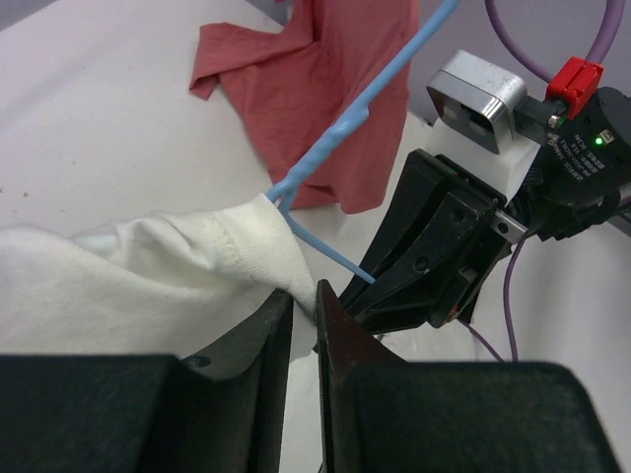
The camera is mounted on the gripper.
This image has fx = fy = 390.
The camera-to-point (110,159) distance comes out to 53 cm.
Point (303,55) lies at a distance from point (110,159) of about 36 cm.
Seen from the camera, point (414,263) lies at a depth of 21 cm.
